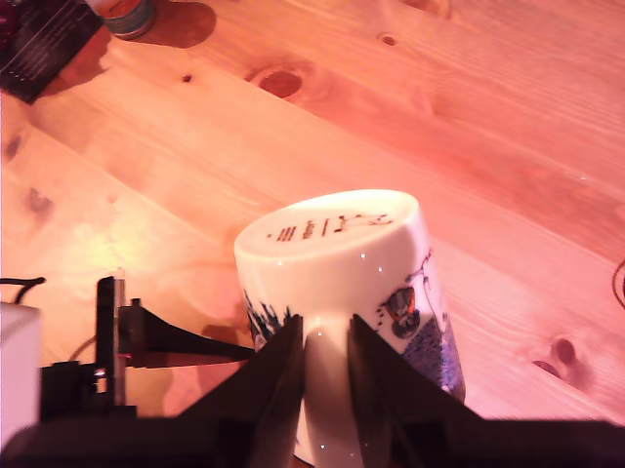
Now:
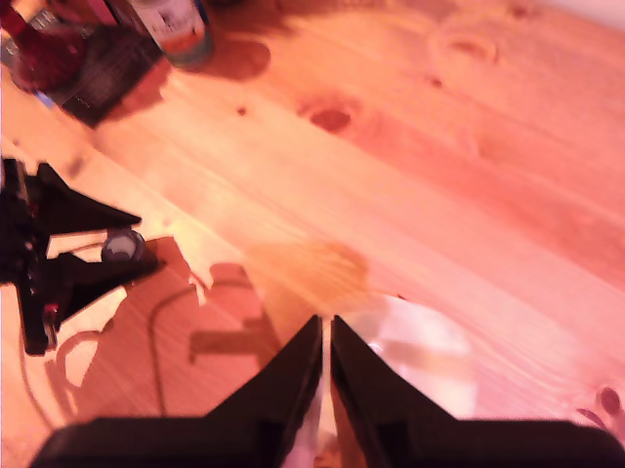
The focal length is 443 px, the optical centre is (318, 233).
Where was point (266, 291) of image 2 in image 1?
[219, 264]
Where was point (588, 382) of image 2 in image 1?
[543, 334]
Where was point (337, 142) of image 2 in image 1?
[288, 107]
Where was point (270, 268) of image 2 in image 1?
[224, 241]
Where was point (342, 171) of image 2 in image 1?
[294, 136]
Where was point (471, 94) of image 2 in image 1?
[424, 51]
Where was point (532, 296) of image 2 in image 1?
[488, 254]
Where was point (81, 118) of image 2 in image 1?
[15, 93]
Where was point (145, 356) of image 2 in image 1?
hidden
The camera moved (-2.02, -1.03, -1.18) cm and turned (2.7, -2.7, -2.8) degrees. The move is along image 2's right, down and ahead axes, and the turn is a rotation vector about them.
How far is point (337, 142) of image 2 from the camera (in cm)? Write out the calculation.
In image 1: (288, 107)
Lens distortion: small
With the camera's turn undone = (288, 107) rotated by (-2.7, 2.7, 2.8) degrees = (315, 129)
Shift in x = 315 - 337 = -22 px
Pixels from centre = 315 - 318 = -3 px
Depth = (focal length × move right - pixels from centre × move ahead) / shift = (443 × (-2.02) - (-3) × (-1.18)) / (-22) = (-894.86 - 3.54) / (-22) = -898.4 / (-22) = 40.8 cm
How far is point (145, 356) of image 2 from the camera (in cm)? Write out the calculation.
In image 1: hidden, so can't triangulate
Estimated depth ≈ 36.7 cm
